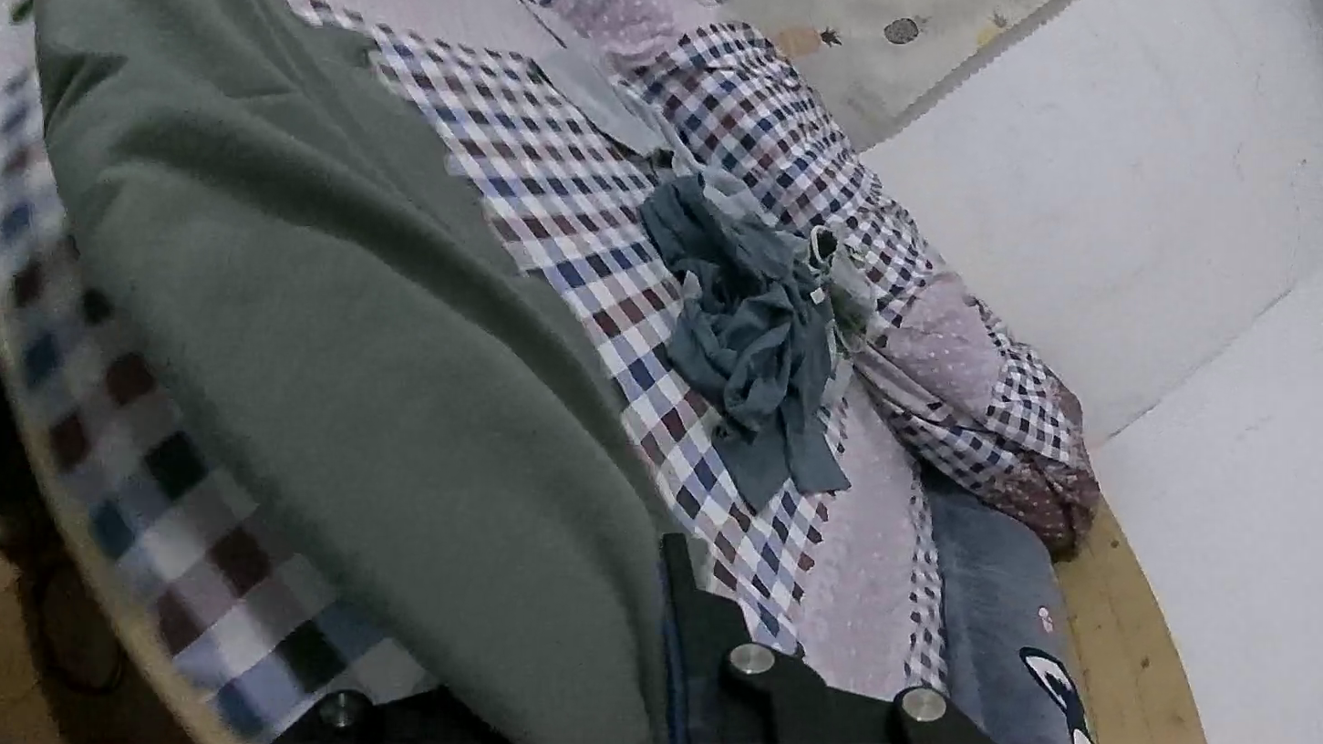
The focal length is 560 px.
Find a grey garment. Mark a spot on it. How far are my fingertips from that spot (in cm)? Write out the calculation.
Where the fingertips would meet: at (635, 559), depth ≈ 12.9 cm
Grey garment: at (749, 339), depth ≈ 53.3 cm
Ahead = object depth − fingertip depth = 53.3 − 12.9 = 40.4 cm
Right of the fingertips ≈ 11.3 cm
Down from the fingertips ≈ -10.0 cm
Straight-line distance = √(ahead² + right² + down²) = √(40.4² + 11.3² + (-10.0)²) = 43.1 cm
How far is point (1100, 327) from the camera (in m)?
1.10
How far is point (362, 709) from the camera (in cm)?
6.3
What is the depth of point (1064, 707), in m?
0.49
